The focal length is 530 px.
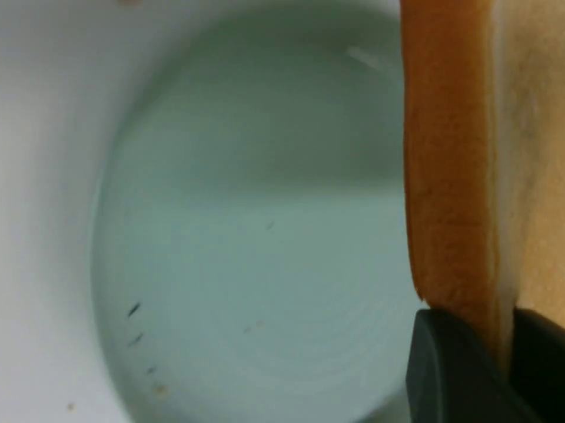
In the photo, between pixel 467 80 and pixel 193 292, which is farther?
pixel 193 292

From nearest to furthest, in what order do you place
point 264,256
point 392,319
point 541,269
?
point 541,269 < point 264,256 < point 392,319

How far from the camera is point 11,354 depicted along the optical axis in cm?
15.1

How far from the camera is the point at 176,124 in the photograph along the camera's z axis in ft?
0.576

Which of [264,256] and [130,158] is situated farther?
[264,256]

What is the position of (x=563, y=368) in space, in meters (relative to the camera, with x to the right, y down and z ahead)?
(0.049, 0.028, 0.094)

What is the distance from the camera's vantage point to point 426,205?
10.6cm

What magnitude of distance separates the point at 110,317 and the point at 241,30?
0.106 meters

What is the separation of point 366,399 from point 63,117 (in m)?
0.163

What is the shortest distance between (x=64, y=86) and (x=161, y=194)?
0.043m

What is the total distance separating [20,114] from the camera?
0.153 meters

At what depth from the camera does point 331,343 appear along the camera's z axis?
21.6 cm

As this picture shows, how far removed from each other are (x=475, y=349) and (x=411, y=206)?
0.098ft

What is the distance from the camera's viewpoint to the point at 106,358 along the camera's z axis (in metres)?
0.166

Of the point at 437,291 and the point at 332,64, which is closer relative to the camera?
the point at 437,291

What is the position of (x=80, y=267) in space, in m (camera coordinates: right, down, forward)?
(-0.062, 0.017, 0.162)

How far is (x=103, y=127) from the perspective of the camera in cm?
16.6

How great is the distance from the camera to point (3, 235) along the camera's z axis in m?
0.150

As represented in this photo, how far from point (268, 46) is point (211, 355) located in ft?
0.369

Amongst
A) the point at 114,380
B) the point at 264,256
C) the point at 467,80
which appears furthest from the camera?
the point at 264,256

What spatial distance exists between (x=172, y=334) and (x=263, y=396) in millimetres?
45

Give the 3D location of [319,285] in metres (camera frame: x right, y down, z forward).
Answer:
(0.015, 0.030, 0.212)

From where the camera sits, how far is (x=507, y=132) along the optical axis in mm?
115
